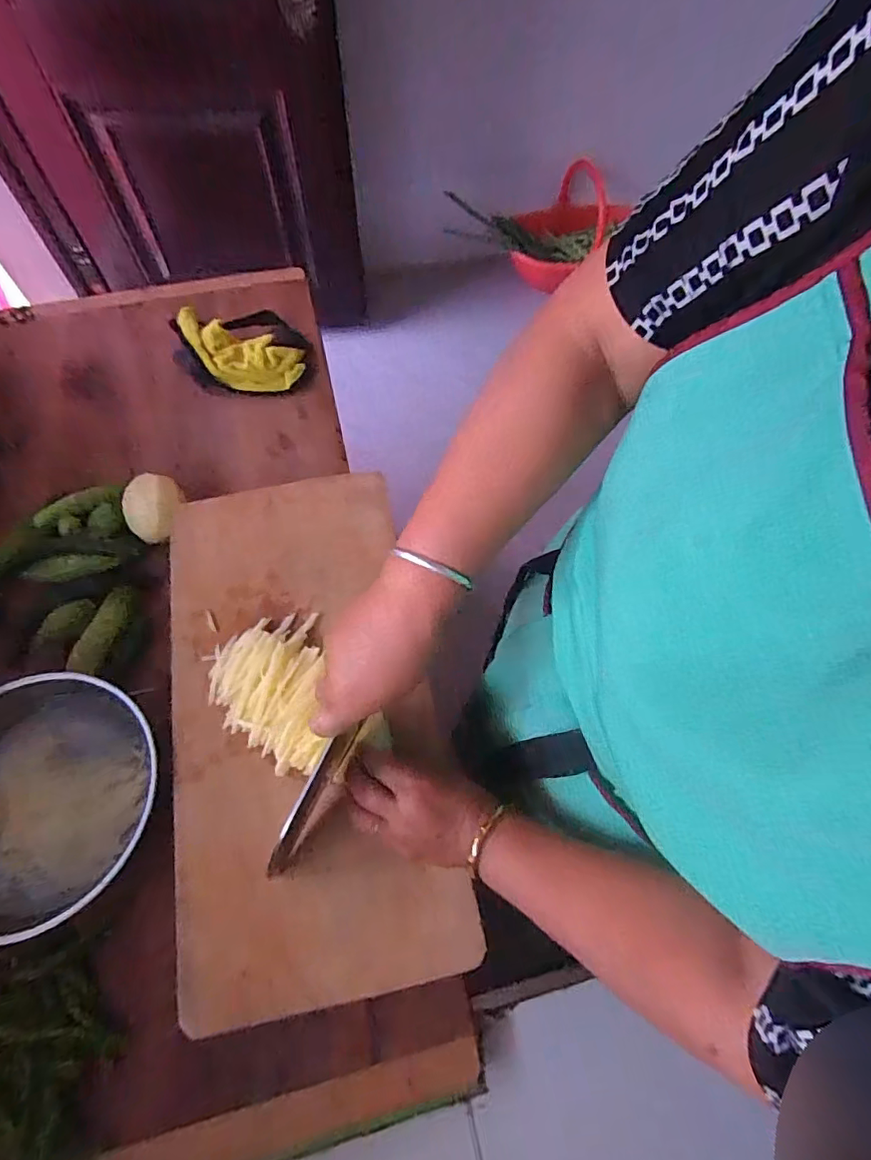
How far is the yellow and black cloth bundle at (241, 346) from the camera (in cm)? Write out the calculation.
Endpoints: (178, 351), (310, 357)
Physical span ≈ 18.5 cm
Span in pixels = √((310 - 178)² + (357 - 351)²) = 132 px
Focal length ≈ 530 px
Depth = focal length · physical span / span in pixels = 530 · 18.5 / 132 = 74.3 cm
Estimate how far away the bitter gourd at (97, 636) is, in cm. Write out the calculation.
Endpoints: (130, 585), (78, 673)
Physical span ≈ 10.5 cm
Span in pixels = √((130 - 78)² + (673 - 585)²) = 102 px
Depth = focal length · physical span / span in pixels = 530 · 10.5 / 102 = 54.6 cm
